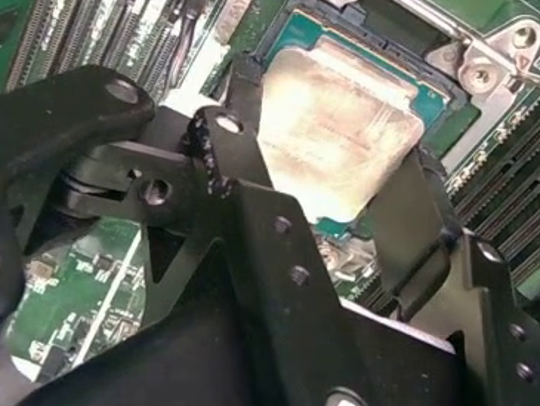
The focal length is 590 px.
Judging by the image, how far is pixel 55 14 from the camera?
0.139 m

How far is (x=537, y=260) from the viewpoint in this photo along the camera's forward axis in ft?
0.580

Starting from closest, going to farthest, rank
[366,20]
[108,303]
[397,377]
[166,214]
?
[397,377], [166,214], [366,20], [108,303]

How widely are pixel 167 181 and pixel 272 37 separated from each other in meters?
0.054

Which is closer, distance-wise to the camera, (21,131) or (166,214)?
(21,131)

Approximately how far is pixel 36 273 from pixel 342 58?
125mm

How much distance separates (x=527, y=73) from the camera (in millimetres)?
136

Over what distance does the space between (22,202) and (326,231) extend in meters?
0.100

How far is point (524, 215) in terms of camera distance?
16.7cm

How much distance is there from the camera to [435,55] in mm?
139

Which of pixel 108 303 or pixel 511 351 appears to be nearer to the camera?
pixel 511 351

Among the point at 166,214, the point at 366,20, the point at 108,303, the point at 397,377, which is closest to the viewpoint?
the point at 397,377

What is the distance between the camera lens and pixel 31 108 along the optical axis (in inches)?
3.52

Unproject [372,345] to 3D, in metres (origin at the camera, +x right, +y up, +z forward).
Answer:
(0.015, -0.020, 0.084)

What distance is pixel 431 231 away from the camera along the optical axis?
0.416ft

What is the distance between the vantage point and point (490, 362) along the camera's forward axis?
0.085 m

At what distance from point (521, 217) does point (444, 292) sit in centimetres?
6.9

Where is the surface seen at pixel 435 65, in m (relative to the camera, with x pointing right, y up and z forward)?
(0.041, 0.034, 0.142)

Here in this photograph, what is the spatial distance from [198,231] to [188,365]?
1.34 inches

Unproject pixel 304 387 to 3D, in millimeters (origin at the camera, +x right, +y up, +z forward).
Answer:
(4, -19, 63)

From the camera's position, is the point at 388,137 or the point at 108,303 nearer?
the point at 388,137

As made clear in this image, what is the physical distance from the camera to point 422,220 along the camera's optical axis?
0.132 meters
